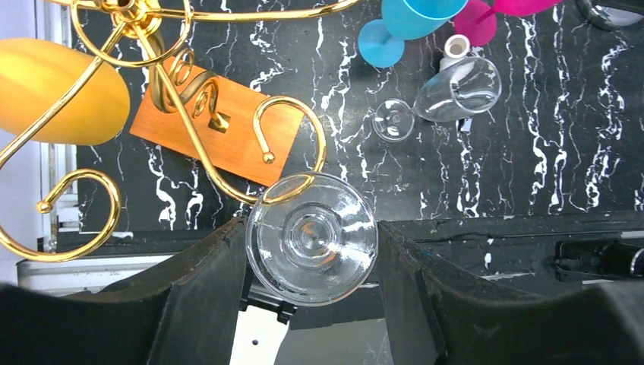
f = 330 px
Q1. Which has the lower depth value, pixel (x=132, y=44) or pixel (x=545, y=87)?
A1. pixel (x=132, y=44)

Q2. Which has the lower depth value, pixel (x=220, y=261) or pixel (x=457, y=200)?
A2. pixel (x=220, y=261)

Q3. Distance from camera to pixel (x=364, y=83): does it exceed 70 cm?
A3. no

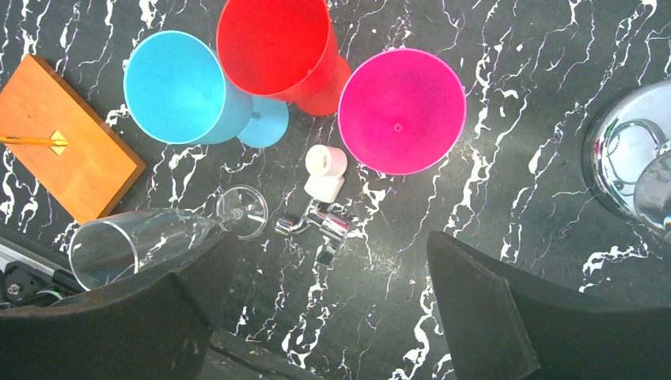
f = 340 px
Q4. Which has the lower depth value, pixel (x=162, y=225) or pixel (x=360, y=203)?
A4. pixel (x=162, y=225)

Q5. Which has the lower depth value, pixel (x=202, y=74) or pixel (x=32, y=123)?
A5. pixel (x=202, y=74)

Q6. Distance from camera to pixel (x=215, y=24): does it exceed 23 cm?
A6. yes

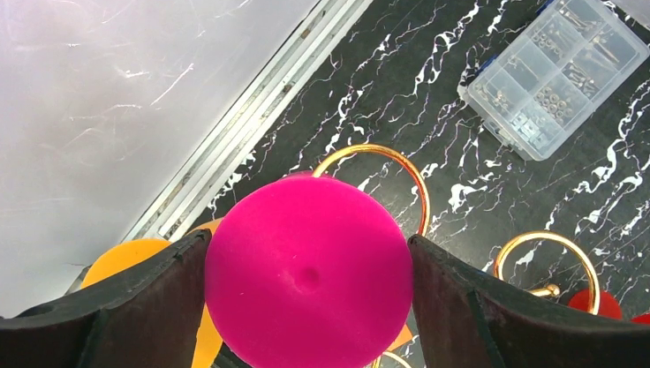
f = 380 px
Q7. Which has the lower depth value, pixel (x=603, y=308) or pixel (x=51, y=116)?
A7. pixel (x=51, y=116)

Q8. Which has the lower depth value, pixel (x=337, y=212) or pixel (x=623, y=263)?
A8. pixel (x=337, y=212)

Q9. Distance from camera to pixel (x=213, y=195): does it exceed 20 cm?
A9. yes

